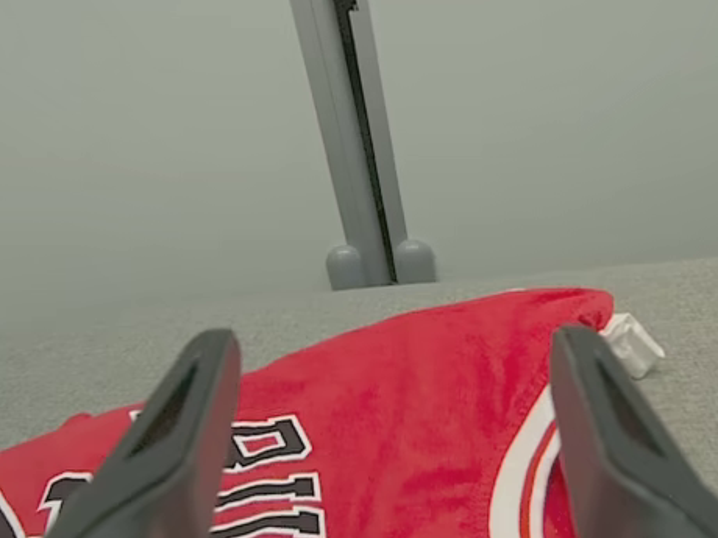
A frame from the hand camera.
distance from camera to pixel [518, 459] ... 269 mm
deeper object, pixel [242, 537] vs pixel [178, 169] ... pixel [178, 169]
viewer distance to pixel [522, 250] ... 763 mm
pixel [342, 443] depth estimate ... 286 mm
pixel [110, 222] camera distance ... 820 mm
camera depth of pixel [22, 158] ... 801 mm
